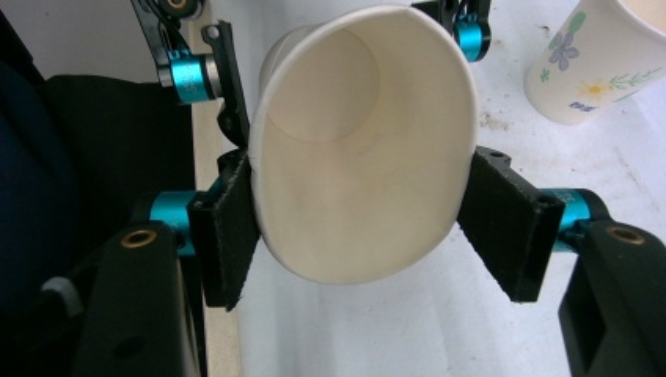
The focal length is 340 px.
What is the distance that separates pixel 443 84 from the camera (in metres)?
0.097

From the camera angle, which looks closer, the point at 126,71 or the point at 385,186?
the point at 385,186

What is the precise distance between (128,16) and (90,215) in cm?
103.7

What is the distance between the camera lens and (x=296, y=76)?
0.137m

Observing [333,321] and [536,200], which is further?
[333,321]

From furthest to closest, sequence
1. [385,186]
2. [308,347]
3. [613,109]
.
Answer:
1. [613,109]
2. [308,347]
3. [385,186]

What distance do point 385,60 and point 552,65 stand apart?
15.6 centimetres

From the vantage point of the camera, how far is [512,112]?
23.6 centimetres

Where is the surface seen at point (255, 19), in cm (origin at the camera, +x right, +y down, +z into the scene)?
(-5.5, -11.9, 24.0)

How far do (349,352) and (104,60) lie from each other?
1.129 metres

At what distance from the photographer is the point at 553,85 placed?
21.9 cm

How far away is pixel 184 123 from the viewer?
1.053ft

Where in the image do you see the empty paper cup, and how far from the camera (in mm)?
[365, 148], 151 mm

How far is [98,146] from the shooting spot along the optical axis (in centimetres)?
29.0

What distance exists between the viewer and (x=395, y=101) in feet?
0.433

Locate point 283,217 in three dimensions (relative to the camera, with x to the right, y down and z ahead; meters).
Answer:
(-0.015, 0.009, 0.102)

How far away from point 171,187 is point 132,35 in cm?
96.0

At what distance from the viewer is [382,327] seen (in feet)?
0.557
